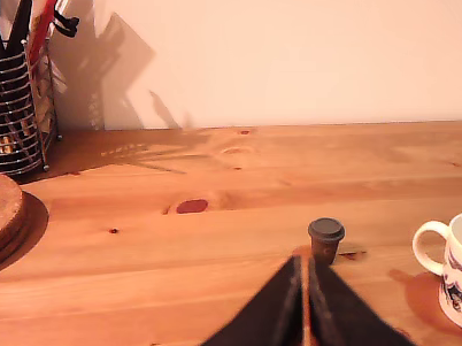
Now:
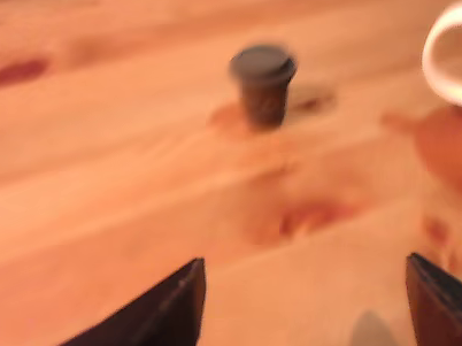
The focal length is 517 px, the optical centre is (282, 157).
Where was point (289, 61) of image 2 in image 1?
[341, 229]
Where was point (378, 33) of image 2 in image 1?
[402, 219]
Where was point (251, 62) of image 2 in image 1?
[320, 226]
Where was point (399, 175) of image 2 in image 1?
[390, 304]
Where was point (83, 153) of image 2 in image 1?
[223, 258]
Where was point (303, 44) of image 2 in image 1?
[356, 217]
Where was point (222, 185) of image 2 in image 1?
hidden
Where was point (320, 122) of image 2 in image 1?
[353, 266]
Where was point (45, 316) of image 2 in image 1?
[201, 333]
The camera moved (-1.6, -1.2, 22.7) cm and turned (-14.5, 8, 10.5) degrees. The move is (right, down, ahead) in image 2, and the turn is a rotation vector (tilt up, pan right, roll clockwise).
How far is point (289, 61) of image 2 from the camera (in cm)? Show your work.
In image 1: (341, 229)
Lens distortion: small
Without the rotation = (341, 229) rotated by (14.5, -8, -10.5) degrees = (269, 93)
Parallax in y = 93 - 61 = 32 px
Pixels from centre = 93 - 157 = -64 px
Depth = (focal length * move down - pixels from centre * move ahead) / parallax = (517 * (-1.2) - (-64) * 22.7) / 32 = (-620.4 - (-1452.8)) / 32 = 832.4 / 32 = 26.0 cm
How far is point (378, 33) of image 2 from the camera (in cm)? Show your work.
In image 1: (402, 219)
Lens distortion: small
Without the rotation = (402, 219) rotated by (14.5, -8, -10.5) degrees = (326, 72)
Parallax in x = 326 - 378 = -52 px
Pixels from centre = 326 - 282 = 44 px
Depth = (focal length * move right - pixels from centre * move ahead) / parallax = (517 * (-1.6) - 44 * 22.7) / (-52) = (-827.2 - 998.8) / (-52) = -1826 / (-52) = 35.1 cm
